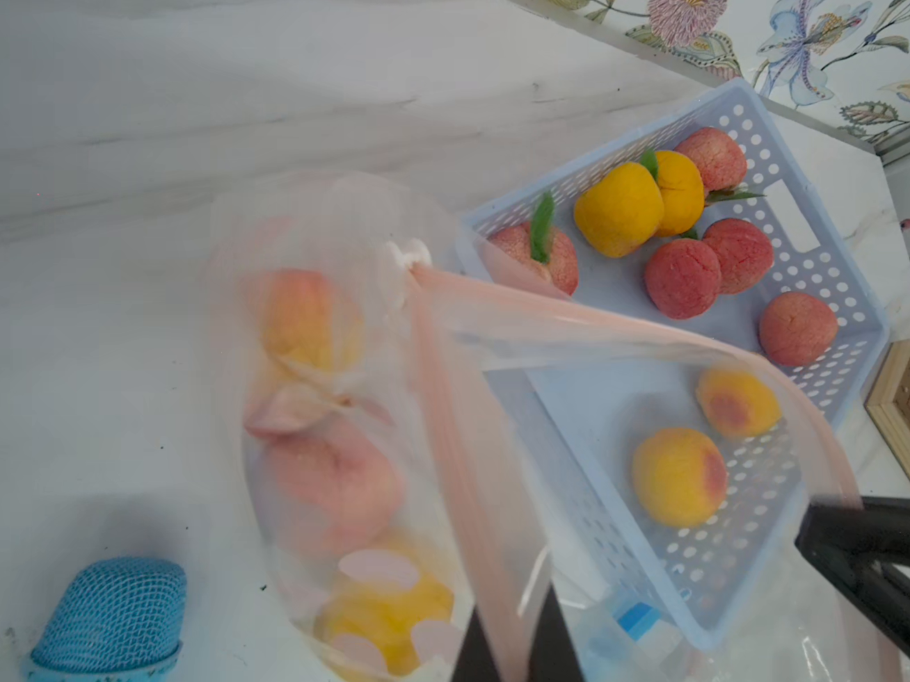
Operator: If the robot collected items in top-down order as shown in the photo, which of the yellow fruit near <616, 211> or the peach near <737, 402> would be collected earlier?
[A] the yellow fruit
[B] the peach
Robot: A
Operator: Suppose another picture is butted against this photo's left edge. Is the peach nearer that shared border than the opposite edge?
[A] yes
[B] no
Robot: B
Operator: Scanning upward from the bottom edge of the image, which of the yellow fruit near <616, 211> or the peach do you hit first?
[A] the peach
[B] the yellow fruit
Robot: A
Operator: If you swept your gaze across the photo from one side edge to the other, which edge, left or right, should you start from to reach the peach as early as possible?
[A] left
[B] right
Robot: B
